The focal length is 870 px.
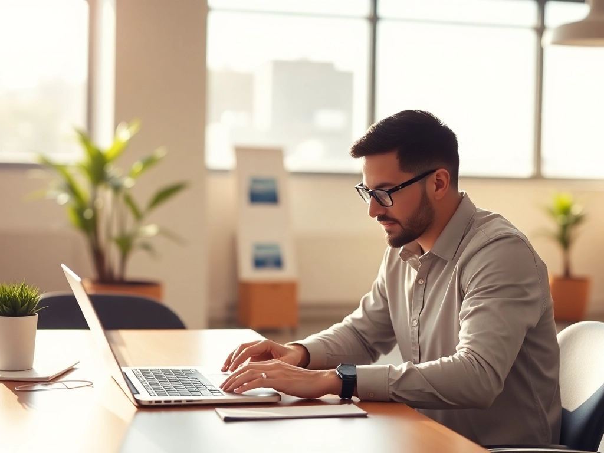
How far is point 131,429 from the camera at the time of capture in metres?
1.39

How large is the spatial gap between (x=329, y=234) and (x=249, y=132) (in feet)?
3.65

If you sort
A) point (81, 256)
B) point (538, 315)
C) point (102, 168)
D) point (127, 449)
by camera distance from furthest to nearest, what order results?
point (81, 256) > point (102, 168) > point (538, 315) > point (127, 449)

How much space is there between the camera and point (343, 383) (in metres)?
1.63

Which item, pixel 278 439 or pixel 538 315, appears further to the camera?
pixel 538 315

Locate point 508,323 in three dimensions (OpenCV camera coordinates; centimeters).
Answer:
(41, 19, 173)

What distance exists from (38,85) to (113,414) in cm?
592

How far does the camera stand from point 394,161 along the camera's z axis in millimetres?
1914

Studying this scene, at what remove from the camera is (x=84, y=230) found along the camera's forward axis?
17.2ft

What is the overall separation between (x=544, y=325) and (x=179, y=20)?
15.9 feet

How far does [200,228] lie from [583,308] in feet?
11.5

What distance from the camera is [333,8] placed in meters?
7.55

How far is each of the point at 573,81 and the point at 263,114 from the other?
10.1ft

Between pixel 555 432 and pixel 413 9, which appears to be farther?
pixel 413 9

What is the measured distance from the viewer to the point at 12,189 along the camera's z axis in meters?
6.69

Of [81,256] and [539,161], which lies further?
[539,161]

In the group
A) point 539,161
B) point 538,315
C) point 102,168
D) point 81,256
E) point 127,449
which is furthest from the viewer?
point 539,161

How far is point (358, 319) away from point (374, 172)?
0.48m

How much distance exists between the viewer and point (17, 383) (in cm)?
173

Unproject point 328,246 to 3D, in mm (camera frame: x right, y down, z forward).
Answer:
(225, 174, 7412)

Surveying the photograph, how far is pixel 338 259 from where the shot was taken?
7454 millimetres

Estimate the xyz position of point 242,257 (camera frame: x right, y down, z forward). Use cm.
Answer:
(-46, 24, 672)

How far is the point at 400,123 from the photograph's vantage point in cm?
192
